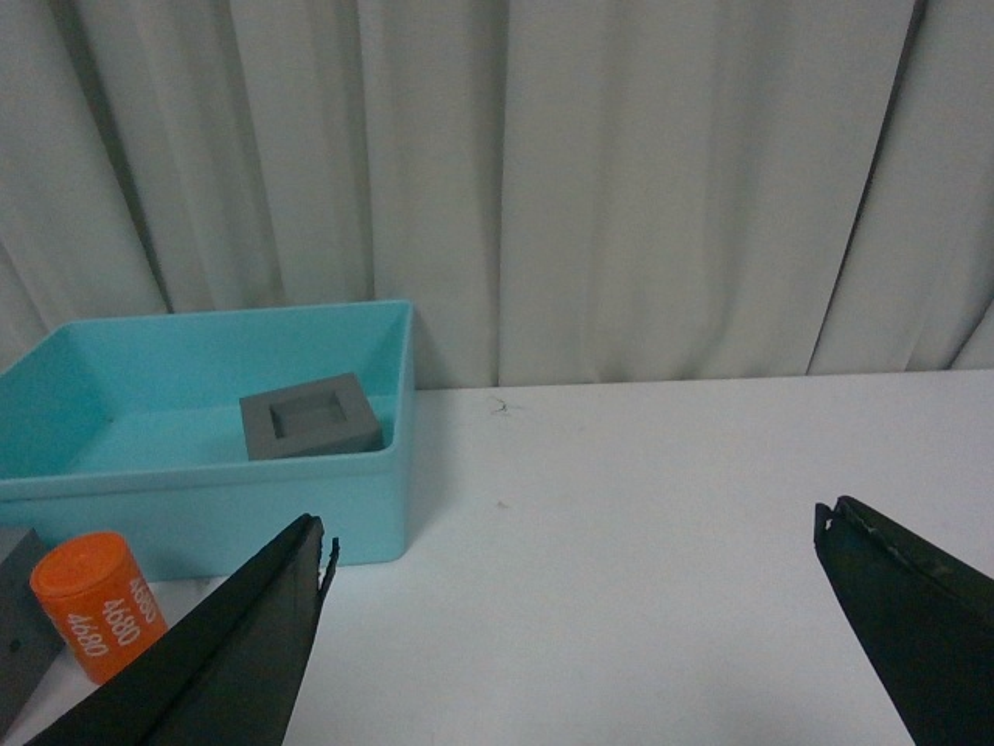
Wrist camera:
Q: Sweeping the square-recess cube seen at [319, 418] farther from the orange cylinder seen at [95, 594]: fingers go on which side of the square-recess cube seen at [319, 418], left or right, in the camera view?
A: left
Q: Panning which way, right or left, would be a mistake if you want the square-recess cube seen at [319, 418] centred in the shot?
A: right
